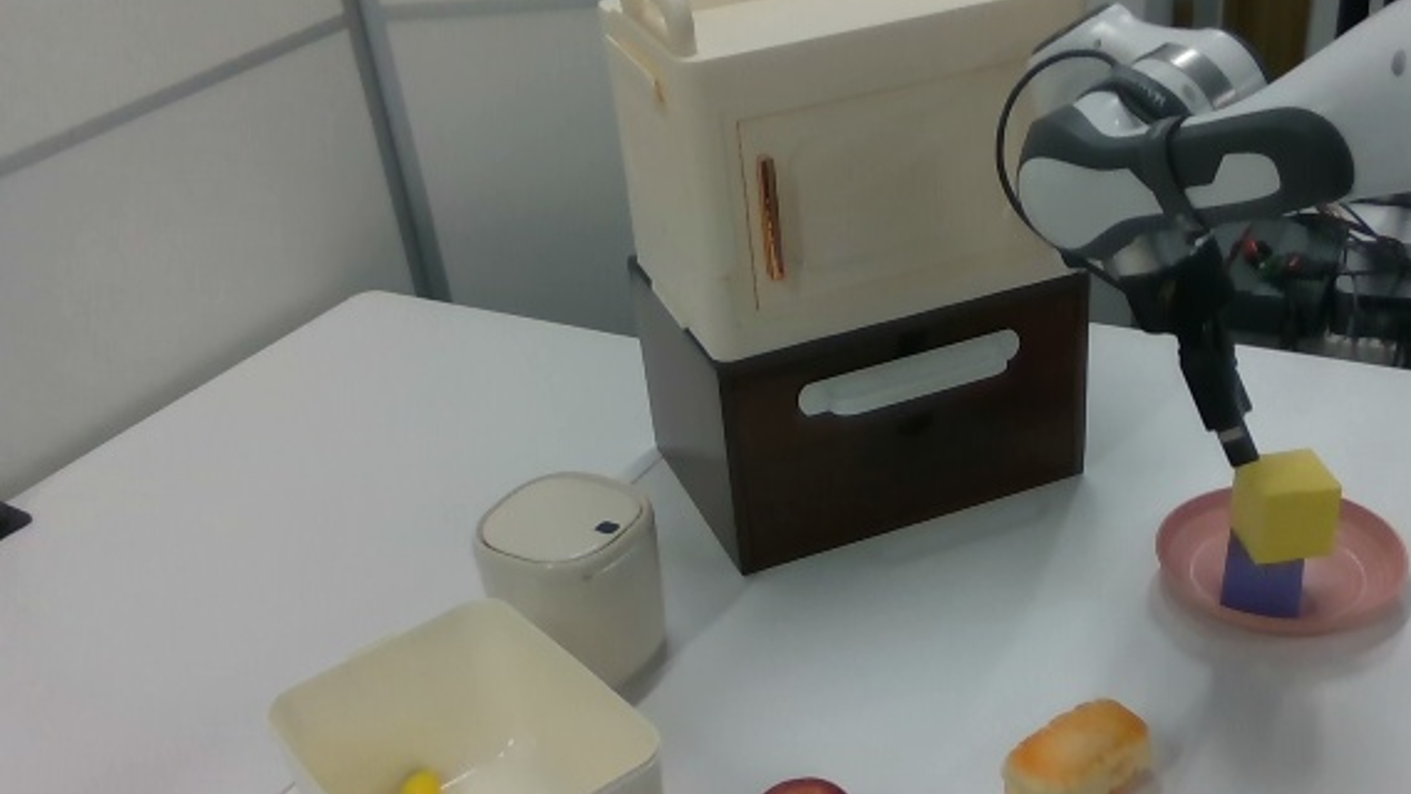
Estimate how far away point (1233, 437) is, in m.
1.12
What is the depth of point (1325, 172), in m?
0.81
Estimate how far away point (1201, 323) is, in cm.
110.8
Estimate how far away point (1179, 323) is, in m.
1.11
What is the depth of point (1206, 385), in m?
1.09
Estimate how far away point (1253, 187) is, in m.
0.84
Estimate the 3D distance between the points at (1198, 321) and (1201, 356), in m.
0.03
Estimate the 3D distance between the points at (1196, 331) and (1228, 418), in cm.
6.8
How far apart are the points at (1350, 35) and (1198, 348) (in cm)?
33.1
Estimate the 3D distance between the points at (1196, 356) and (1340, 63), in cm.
32.1
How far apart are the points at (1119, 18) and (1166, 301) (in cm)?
20.5
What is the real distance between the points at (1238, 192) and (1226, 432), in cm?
30.5
